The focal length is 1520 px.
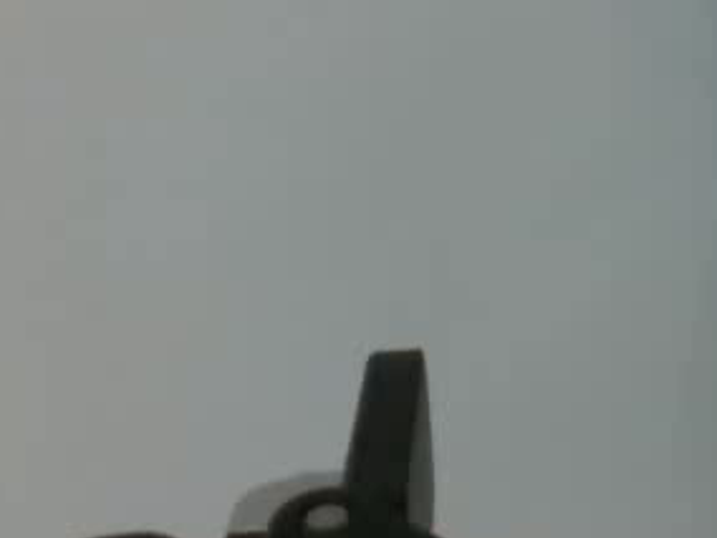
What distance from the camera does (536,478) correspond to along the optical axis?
0.722 meters

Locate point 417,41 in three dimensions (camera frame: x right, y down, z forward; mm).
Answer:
(28, -111, 738)

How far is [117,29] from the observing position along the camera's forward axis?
64.3cm

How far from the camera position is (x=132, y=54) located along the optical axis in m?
0.644

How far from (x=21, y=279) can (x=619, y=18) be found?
1.261ft

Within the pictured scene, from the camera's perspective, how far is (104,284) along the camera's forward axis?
0.615 meters

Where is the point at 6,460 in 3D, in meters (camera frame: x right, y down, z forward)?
(-0.127, 0.069, 0.577)

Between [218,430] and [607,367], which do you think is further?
[607,367]

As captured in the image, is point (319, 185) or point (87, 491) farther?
point (319, 185)

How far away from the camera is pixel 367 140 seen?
2.318 feet

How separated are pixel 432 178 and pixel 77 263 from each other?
0.619 feet

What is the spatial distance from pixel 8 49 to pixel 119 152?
0.192 feet

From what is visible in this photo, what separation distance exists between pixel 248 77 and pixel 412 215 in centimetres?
10.1

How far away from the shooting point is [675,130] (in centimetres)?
83.6

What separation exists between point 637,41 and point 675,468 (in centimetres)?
23.6

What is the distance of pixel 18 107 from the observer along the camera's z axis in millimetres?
610

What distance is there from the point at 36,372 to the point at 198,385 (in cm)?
6.7

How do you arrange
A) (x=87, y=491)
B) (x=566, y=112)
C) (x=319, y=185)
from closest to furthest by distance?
(x=87, y=491)
(x=319, y=185)
(x=566, y=112)

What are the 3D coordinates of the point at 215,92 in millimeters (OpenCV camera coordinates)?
(-61, -76, 664)

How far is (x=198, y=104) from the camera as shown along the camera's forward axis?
0.657 metres

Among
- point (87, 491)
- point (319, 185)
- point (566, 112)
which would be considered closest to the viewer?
point (87, 491)

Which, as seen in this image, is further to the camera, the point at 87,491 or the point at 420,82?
the point at 420,82

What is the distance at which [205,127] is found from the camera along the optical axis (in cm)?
65.7
